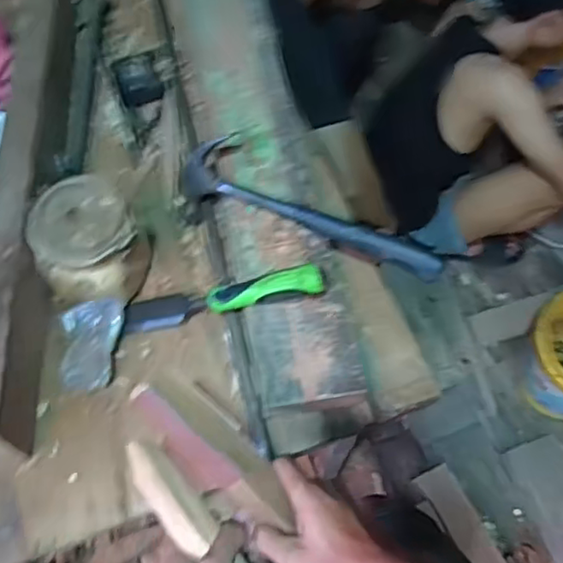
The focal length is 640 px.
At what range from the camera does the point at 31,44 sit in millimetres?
769

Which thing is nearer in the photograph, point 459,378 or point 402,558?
point 402,558

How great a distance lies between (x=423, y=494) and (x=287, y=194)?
0.885m

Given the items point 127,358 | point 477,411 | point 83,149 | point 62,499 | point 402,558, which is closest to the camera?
point 402,558

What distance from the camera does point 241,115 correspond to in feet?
2.654

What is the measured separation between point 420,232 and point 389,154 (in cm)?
19.5

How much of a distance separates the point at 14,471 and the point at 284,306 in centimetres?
32.5

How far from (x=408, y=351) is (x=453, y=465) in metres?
0.878

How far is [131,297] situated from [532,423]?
117.1 centimetres

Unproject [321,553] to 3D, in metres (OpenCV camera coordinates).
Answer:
(0.029, 0.200, 0.481)

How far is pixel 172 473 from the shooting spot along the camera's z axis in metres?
0.528

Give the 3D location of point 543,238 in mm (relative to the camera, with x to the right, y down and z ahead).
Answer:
(681, -113, 1672)

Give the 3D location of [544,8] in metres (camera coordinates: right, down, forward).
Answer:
(0.514, -0.534, 1.247)

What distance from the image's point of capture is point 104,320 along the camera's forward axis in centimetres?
69.0

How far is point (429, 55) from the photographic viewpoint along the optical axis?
142.2 cm

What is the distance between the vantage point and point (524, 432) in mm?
1560

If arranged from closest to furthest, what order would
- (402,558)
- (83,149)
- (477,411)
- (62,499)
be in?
(402,558)
(62,499)
(83,149)
(477,411)

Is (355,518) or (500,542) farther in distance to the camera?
(500,542)

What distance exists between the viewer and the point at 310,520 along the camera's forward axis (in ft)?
1.610

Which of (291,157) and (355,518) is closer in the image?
(355,518)

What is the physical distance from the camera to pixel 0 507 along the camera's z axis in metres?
0.649

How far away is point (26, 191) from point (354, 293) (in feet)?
1.261

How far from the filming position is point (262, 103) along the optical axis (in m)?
0.812
